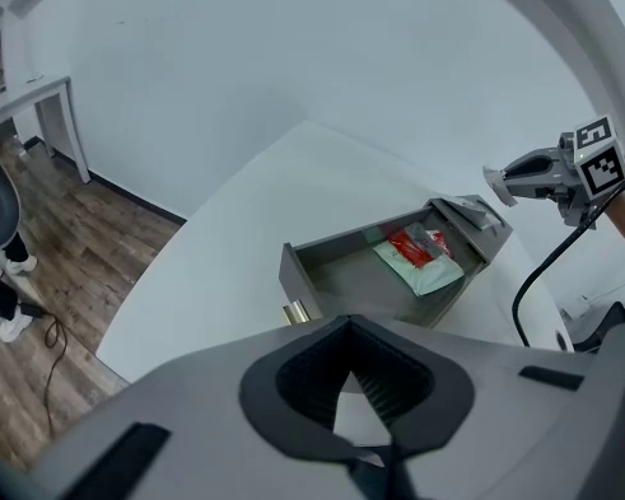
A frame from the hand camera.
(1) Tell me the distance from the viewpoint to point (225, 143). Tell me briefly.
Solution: Seen from the camera, point (225, 143) lies at a depth of 0.600 m.
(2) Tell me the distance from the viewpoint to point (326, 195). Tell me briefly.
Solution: Seen from the camera, point (326, 195) lies at a depth of 0.280 m.
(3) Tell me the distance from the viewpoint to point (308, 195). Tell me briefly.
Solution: Seen from the camera, point (308, 195) lies at a depth of 0.269 m.
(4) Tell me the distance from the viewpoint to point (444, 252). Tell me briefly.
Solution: Seen from the camera, point (444, 252) lies at a depth of 0.227 m.
